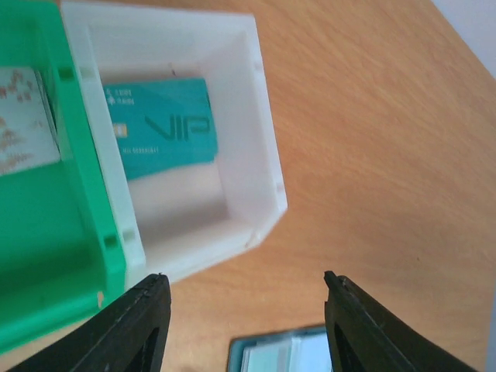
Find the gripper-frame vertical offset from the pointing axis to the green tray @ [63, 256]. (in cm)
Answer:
The gripper should go 6.8 centimetres down.
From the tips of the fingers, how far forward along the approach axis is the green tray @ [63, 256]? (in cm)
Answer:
Approx. 9.7 centimetres.
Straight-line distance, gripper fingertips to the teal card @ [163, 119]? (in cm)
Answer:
Something like 18.2 centimetres.
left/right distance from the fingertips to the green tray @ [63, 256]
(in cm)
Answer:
It's 13.2 centimetres to the left.
